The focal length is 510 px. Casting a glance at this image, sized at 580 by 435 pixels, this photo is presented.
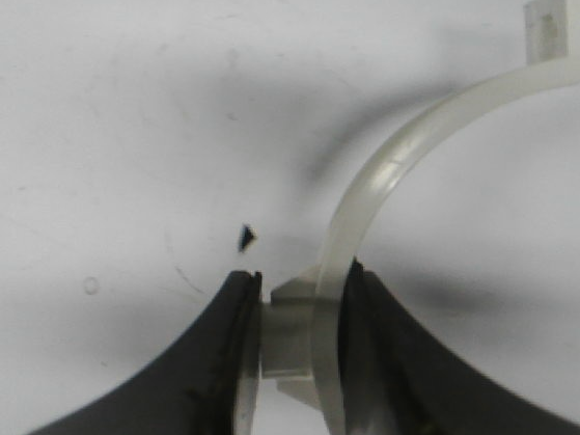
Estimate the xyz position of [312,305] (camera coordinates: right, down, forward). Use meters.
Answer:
(0.005, 0.021, 0.121)

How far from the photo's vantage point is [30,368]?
0.168m

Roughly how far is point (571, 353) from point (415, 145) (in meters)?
0.108

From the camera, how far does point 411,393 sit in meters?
0.071

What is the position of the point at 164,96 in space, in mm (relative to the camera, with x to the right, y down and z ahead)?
(-39, -37, 156)

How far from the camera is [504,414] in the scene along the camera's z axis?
67 mm

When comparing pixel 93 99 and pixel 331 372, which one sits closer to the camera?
pixel 331 372

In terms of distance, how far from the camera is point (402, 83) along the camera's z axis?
15.8 centimetres

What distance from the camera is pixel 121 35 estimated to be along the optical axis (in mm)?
152

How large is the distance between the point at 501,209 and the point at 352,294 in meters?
0.080

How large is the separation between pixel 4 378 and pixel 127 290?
0.048m

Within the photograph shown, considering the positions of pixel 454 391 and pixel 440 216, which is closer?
pixel 454 391

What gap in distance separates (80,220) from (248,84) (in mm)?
67

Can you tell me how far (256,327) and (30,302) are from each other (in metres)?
0.089

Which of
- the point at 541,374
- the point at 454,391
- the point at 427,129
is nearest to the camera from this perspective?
the point at 454,391

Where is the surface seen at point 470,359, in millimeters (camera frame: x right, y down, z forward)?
(61, 47, 173)

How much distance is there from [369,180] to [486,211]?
0.066 m

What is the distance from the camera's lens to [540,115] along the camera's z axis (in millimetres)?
161

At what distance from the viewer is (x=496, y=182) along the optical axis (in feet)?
0.537

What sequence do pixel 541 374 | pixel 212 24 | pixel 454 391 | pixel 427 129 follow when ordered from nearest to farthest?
pixel 454 391
pixel 427 129
pixel 212 24
pixel 541 374

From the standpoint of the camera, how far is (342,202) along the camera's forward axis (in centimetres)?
12.1

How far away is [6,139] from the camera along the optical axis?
15.6 cm
